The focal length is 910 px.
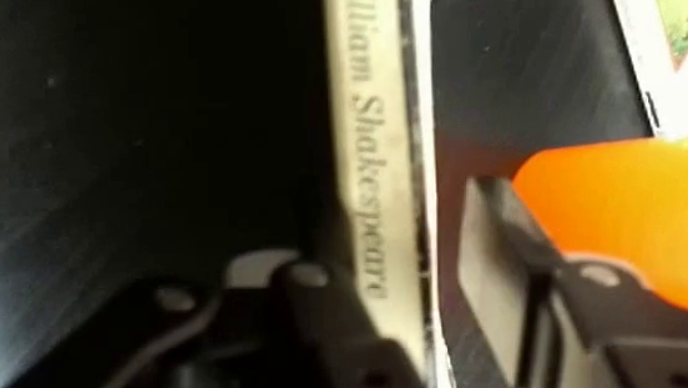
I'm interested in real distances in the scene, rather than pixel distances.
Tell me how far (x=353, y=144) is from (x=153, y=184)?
0.064 m

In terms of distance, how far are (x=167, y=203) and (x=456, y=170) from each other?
0.390 feet

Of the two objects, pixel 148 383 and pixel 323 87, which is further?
pixel 323 87

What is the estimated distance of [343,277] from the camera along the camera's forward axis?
0.130 m

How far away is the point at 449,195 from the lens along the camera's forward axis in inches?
11.49

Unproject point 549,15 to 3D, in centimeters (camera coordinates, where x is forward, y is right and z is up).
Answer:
(33.7, 7.3, 6.4)

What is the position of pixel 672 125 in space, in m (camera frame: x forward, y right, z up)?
(0.410, 0.139, 0.030)

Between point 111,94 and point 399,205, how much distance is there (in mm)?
72

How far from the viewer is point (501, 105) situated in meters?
0.313

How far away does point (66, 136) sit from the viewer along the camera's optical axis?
0.593 ft

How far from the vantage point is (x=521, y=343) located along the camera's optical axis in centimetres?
14.8

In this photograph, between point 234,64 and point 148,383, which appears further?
point 234,64

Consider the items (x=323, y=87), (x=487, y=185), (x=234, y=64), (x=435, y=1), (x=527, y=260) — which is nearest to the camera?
(x=527, y=260)

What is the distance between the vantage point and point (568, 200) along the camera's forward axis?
1.000ft

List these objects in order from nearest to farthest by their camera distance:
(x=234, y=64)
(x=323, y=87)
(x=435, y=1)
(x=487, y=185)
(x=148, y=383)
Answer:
(x=148, y=383)
(x=487, y=185)
(x=234, y=64)
(x=323, y=87)
(x=435, y=1)

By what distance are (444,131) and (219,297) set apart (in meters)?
0.173

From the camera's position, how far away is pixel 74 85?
181mm

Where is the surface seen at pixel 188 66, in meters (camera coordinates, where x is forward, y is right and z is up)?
(0.205, -0.036, 0.029)

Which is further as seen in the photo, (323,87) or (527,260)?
(323,87)

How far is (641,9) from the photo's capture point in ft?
1.244

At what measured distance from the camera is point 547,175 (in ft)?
1.043

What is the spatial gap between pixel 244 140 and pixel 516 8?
13.8 centimetres
